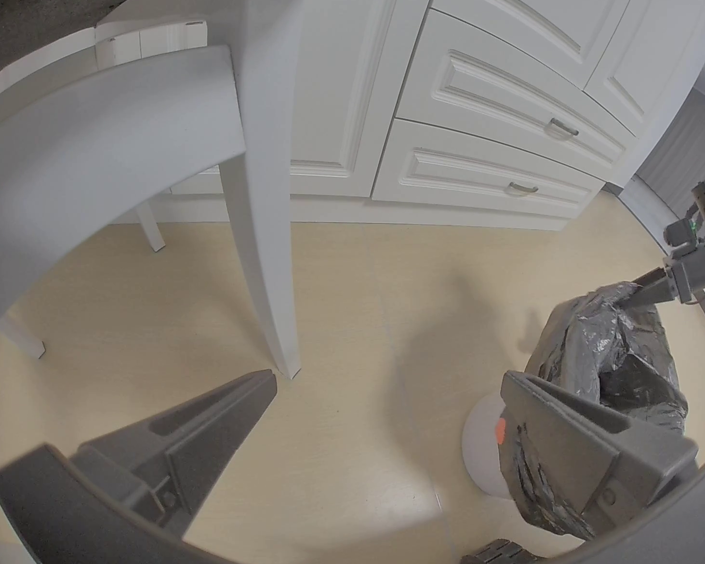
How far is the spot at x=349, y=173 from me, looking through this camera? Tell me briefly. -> In camera coordinates, the spot at x=349, y=173 has a depth of 449 millimeters.
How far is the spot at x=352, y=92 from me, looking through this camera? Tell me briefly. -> In camera coordinates, the spot at x=352, y=92 has a depth of 318 millimeters.
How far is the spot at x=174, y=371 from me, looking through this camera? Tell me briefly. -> In camera coordinates, the spot at x=174, y=371 has a depth of 341 millimeters.
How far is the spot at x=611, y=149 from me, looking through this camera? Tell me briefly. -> In camera coordinates, the spot at x=611, y=149 has a depth of 415 millimeters.
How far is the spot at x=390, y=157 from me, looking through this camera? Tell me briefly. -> In camera coordinates, the spot at x=390, y=157 has a depth of 428 millimeters.
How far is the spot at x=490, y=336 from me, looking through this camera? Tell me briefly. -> In camera coordinates, the spot at x=490, y=336 has a depth of 459 millimeters.
